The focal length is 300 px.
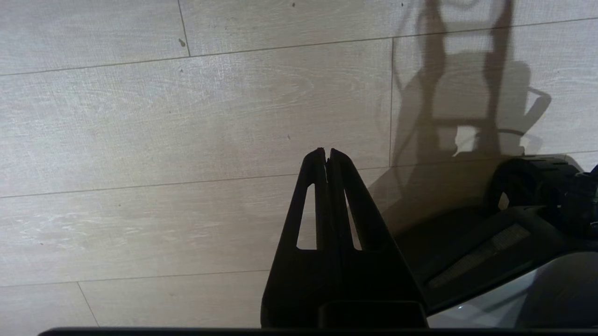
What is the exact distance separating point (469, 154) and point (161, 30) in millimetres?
494

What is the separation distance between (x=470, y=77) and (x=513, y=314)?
1.023 feet

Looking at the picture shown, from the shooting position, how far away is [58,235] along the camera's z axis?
0.560 meters

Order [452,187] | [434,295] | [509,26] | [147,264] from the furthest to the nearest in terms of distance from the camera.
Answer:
[147,264], [452,187], [509,26], [434,295]

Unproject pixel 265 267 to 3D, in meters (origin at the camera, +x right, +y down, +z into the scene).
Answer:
(-0.067, 0.185, 0.577)

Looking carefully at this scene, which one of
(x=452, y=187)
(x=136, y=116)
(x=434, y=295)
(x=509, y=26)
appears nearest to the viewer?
(x=434, y=295)

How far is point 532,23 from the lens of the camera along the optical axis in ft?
1.331

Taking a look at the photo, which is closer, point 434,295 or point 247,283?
point 434,295

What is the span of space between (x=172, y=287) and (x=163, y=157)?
0.283 meters

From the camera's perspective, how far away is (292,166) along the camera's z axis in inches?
19.40

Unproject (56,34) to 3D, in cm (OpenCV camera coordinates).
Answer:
(-33.9, -18.8, 41.9)

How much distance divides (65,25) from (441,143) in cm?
57.0

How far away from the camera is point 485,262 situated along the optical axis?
11.96 inches

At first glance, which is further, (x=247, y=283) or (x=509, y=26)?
(x=247, y=283)

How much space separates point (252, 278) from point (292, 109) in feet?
1.114

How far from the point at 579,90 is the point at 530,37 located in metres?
0.115

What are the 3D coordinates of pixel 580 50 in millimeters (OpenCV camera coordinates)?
(387, -165, 419)

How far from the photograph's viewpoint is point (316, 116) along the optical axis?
46.1 centimetres

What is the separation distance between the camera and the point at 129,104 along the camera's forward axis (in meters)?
0.456

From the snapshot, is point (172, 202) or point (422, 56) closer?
point (422, 56)

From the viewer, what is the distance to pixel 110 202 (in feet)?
1.728

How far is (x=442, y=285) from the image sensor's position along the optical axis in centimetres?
32.5

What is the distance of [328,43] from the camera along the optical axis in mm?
420
